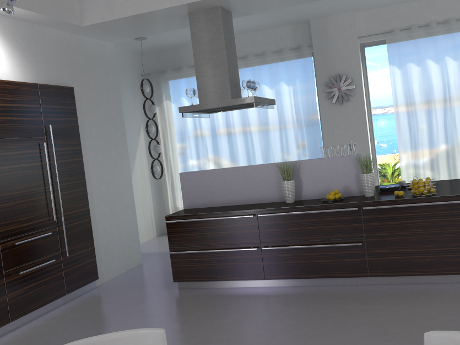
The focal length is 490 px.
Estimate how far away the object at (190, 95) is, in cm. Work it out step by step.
Endpoints: (185, 90), (192, 103)
Physical size ≈ 18.9 cm
Apparent size = √((192 - 185)² + (103 - 90)²) = 15 px
Distance = focal length · physical size / apparent size = 490 · 18.9 / 15 = 617.4 cm
